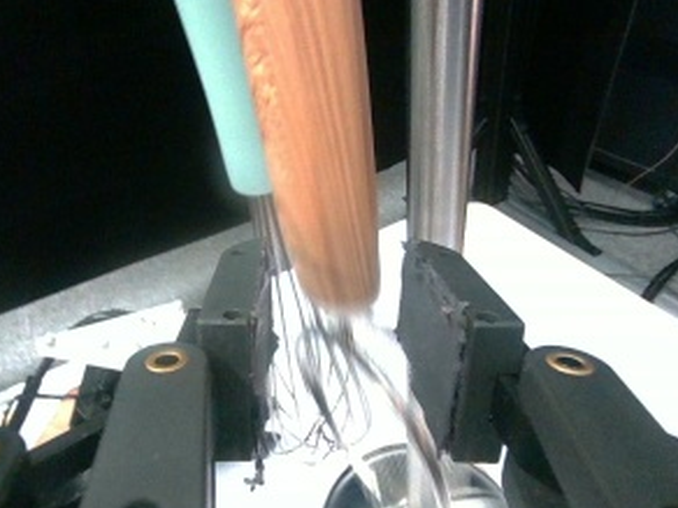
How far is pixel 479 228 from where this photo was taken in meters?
0.580

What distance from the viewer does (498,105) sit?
141.1cm

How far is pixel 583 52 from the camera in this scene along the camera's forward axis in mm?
1301

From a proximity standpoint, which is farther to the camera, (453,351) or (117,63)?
(117,63)

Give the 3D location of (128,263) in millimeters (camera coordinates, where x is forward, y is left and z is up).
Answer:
(1291, 558, -25)

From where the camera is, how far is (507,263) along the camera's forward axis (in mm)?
530

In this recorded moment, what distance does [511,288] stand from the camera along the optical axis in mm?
502

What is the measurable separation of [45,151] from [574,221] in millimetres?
1350

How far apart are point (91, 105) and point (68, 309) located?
0.613 metres

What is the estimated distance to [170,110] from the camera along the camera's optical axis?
3.650ft

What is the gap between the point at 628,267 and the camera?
4.653 ft

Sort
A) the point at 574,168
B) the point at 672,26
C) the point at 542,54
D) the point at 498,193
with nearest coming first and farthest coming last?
the point at 672,26, the point at 542,54, the point at 574,168, the point at 498,193

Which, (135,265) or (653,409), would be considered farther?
(135,265)

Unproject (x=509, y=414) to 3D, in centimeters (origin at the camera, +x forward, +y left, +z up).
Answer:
(7.4, -2.4, -2.3)

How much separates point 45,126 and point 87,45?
19.2cm

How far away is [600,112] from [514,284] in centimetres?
106.3

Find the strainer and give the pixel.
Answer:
[312, 133]

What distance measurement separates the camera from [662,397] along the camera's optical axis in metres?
0.401
